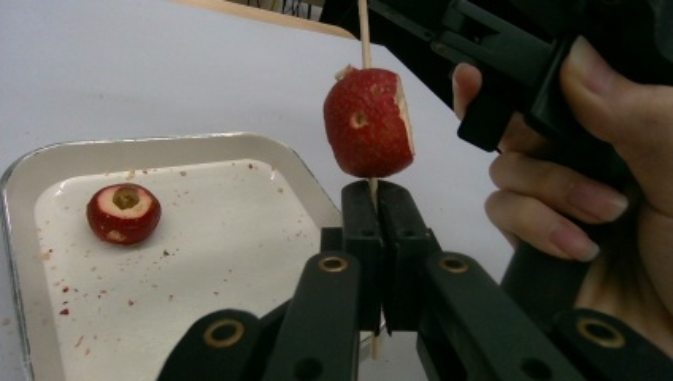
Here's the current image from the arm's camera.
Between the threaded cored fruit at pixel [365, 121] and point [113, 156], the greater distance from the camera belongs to point [113, 156].
